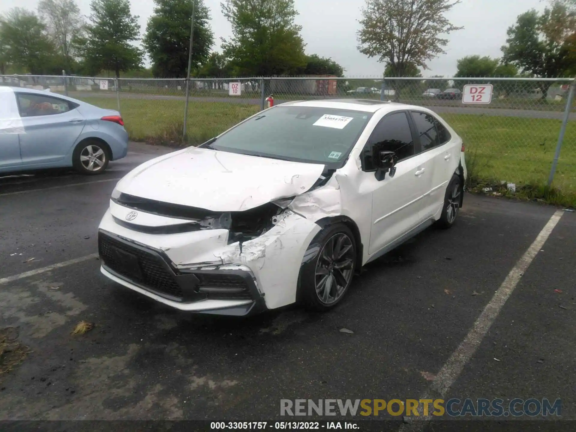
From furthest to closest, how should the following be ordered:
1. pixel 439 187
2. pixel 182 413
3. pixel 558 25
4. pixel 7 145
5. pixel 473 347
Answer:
pixel 558 25 → pixel 7 145 → pixel 439 187 → pixel 473 347 → pixel 182 413

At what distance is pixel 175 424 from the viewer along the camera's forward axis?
2.26 m

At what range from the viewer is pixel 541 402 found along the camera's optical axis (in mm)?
2502

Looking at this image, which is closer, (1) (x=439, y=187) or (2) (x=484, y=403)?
(2) (x=484, y=403)

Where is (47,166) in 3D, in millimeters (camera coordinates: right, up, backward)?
(-3944, 804, -7164)

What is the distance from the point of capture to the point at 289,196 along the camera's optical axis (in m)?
3.04

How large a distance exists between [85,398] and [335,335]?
163 cm

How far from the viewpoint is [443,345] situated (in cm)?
303

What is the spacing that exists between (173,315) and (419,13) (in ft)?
107

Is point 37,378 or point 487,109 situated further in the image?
point 487,109

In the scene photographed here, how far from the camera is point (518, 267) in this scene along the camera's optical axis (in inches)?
174

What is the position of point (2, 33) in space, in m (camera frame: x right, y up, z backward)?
(-31.47, 20.09, -48.16)

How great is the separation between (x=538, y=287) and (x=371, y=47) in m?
31.3

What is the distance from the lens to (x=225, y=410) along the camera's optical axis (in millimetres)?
2357

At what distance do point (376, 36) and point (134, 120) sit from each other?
23705mm

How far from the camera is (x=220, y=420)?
2.30 m

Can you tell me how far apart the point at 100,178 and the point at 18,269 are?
12.9 ft

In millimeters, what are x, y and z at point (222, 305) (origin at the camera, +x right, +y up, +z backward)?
(-420, -577, -2812)

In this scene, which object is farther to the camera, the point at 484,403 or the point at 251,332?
the point at 251,332

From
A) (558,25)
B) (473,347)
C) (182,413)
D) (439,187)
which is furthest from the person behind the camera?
(558,25)

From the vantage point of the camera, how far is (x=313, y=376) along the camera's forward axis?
266 centimetres

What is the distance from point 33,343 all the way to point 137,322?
2.16 ft

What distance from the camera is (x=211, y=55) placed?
201ft
